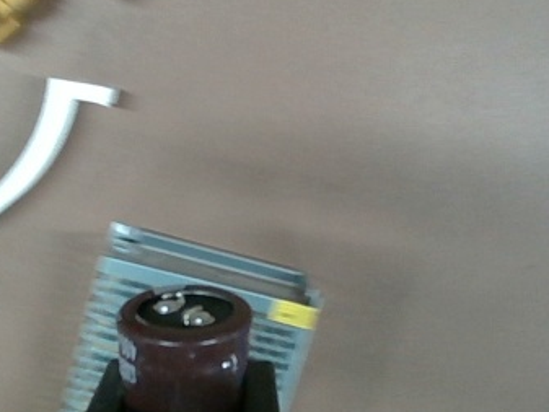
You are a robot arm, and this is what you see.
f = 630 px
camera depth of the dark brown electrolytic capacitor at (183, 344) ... 5.0 in
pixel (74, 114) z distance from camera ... 11.4 in
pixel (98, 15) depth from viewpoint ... 11.2 in
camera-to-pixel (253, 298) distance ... 11.2 in
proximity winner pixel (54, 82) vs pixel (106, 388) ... Pixel (106, 388)
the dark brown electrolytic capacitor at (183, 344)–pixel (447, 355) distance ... 10.0 in
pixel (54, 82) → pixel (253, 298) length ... 5.1 in
